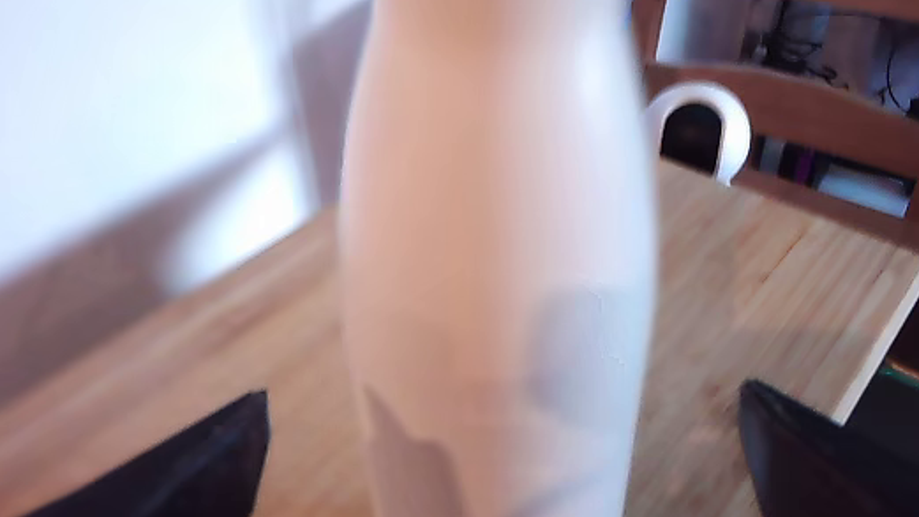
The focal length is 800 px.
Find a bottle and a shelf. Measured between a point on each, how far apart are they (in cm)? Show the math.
Bottle: at (500, 263), depth ~ 14.0 cm
Shelf: at (780, 281), depth ~ 38.8 cm
Offset in the image plane ~ 14.2 cm
Depth offset = 38.8 - 14.0 = 24.8 cm
Total distance = sqrt(offset in the image plane**2 + depth offset**2) = sqrt(14.2**2 + 24.8**2) = 28.6 cm
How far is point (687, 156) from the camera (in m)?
0.607
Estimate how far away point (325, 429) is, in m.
0.326
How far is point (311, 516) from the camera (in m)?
0.295
